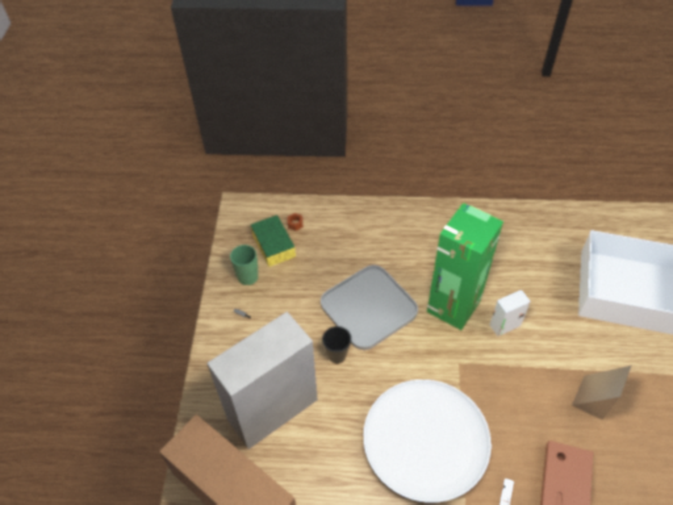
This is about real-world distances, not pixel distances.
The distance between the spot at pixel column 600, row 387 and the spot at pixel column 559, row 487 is 182 millimeters.
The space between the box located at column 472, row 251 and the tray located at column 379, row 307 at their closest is 17 millimeters.
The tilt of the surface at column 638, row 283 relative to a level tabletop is 0 deg.
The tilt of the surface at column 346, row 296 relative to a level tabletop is 0 deg.
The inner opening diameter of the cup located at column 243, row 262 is 46 millimeters.
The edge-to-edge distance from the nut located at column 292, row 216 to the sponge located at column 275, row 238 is 13 millimeters.
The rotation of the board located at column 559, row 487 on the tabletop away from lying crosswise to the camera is 74 deg.
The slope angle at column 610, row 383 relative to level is 60 deg.
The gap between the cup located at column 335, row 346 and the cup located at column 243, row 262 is 197 millimeters.
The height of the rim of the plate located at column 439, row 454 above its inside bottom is 15 millimeters.
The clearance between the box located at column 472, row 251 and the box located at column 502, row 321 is 37 millimeters.
